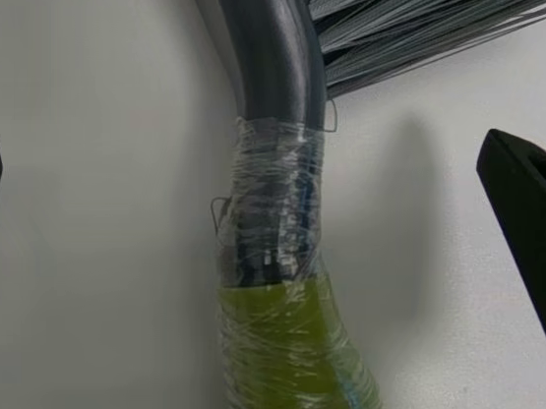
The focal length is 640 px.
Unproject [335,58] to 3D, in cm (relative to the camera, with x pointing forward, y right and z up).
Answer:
(12.9, 1.2, 3.0)

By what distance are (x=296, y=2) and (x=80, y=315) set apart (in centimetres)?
8.2

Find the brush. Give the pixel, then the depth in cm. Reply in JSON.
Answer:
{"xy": [284, 210], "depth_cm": 11.7}

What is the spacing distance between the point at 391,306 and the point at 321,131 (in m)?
0.05

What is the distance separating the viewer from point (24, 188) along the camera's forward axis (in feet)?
0.47

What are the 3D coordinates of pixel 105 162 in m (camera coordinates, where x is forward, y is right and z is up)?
(0.145, -0.039, 0.010)

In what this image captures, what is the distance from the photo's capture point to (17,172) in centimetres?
14.3

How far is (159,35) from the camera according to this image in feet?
0.49

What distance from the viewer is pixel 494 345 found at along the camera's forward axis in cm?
15.1

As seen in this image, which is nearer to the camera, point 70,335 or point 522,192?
point 522,192

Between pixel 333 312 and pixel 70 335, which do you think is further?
pixel 70 335

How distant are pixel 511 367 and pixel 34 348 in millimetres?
107

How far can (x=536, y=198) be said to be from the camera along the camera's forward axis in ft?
0.35

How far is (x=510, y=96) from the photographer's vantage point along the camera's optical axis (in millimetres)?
157

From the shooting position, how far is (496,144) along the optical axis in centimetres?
11.9

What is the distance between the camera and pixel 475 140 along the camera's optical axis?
15.5 centimetres

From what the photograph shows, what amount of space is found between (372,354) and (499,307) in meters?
0.03
